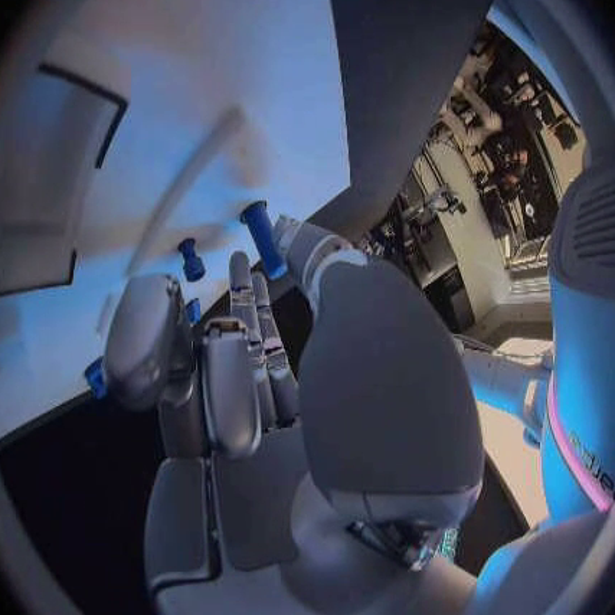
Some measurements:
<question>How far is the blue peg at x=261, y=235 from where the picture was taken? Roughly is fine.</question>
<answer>It's 0.12 m away.</answer>
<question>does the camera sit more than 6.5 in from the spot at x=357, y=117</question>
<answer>No.</answer>
